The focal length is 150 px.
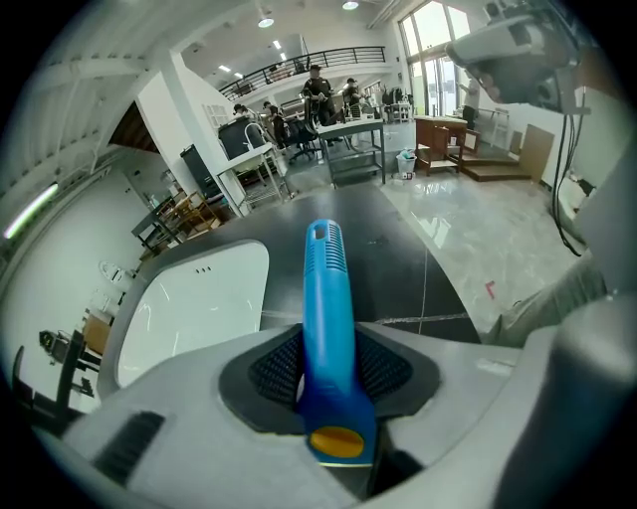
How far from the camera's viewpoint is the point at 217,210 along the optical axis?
2.13m

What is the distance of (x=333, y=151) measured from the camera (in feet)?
6.41

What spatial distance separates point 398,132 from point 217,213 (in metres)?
4.61

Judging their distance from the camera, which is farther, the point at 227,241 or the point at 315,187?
the point at 315,187

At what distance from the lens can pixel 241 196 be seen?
6.789 feet

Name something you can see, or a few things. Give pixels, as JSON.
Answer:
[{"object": "squeegee", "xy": [325, 297]}]

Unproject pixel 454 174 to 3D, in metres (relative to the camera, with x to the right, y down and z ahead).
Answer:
(1.972, -1.181, 1.696)

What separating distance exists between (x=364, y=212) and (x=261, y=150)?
6.547ft

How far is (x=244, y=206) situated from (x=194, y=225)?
1208mm

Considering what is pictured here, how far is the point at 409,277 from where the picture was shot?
0.434 ft

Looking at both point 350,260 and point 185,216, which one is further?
point 185,216

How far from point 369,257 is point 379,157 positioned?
7.849ft

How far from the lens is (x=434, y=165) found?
1.71m

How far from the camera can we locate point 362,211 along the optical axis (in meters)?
0.22

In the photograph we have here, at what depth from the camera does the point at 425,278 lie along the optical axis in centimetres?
12.6

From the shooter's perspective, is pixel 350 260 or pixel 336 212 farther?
pixel 336 212

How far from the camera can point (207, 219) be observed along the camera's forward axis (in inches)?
85.48

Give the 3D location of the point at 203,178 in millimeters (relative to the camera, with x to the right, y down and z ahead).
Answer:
(-2046, -1262, 2011)
